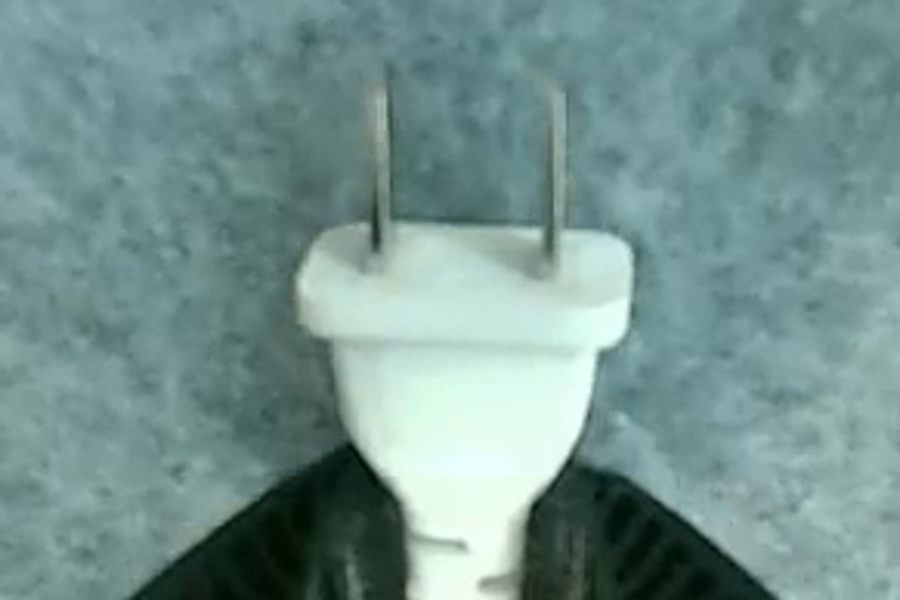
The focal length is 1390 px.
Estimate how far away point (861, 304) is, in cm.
11.2
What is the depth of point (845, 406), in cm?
11.5
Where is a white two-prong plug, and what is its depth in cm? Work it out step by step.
Position in the image: (462, 329)
Edges: (305, 324), (585, 412)
Size in the image = √((585 - 305)² + (412 - 324)²) = 294 px
Actual size ≈ 2.1 cm
Distance from the camera = focal length · actual size / size in the image = 1390 · 2.1 / 294 = 9.9 cm
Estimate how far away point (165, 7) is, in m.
0.102
